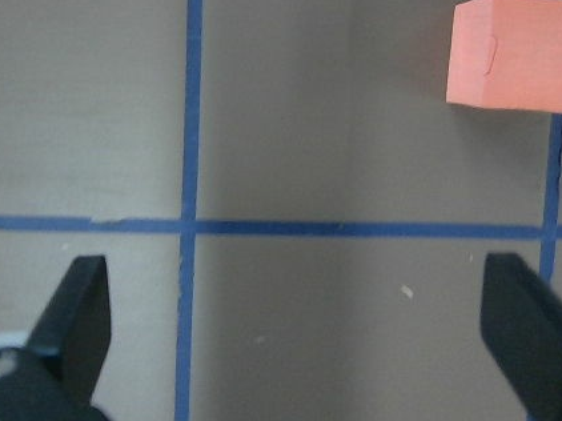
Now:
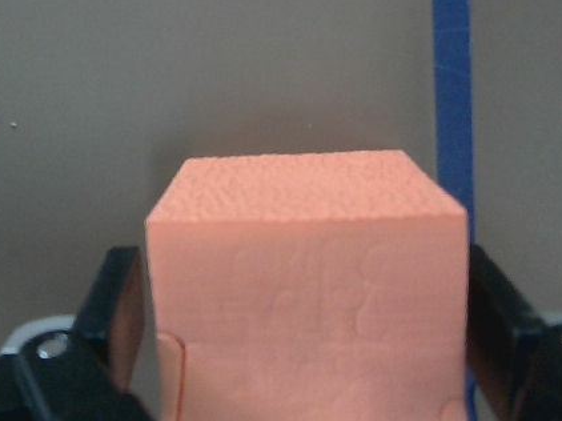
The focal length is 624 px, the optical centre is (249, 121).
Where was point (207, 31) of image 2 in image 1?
out of view
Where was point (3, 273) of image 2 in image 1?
[362, 52]
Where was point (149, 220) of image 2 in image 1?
out of view
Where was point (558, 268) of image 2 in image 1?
out of view
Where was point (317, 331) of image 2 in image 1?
[544, 41]
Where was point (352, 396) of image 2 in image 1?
[552, 67]
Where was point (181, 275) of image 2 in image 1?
[501, 17]
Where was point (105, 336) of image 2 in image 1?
on the gripper
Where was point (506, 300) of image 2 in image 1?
on the gripper
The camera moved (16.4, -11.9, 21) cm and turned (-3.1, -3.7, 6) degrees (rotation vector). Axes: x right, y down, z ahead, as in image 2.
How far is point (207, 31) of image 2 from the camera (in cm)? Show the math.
Same point in image 1: out of view, so can't triangulate
Estimated depth ≈ 16.9 cm
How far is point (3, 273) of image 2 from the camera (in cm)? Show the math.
Same point in image 1: (362, 52)
Lens distortion: small
Corrected for the turn = (362, 52) rotated by (3.1, 3.7, -6) degrees = (395, 3)
Disparity in x = 395 - 3 = 392 px
Pixels from centre = 395 - 249 = 146 px
Depth = (focal length * move right - pixels from centre * move ahead) / disparity = (624 * 16.4 - 146 * 21) / 392 = (10233.6 - 3066) / 392 = 7167.6 / 392 = 18.3 cm
